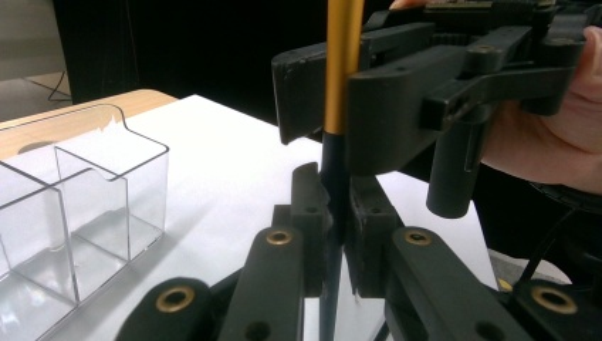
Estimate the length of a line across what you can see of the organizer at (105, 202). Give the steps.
Actual span ≈ 12.9 cm
Edges: (84, 110), (84, 300)
Span in the image = 300 − 110 = 190 px
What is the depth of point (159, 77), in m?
1.12
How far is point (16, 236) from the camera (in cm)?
14.0
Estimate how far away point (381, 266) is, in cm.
6.8
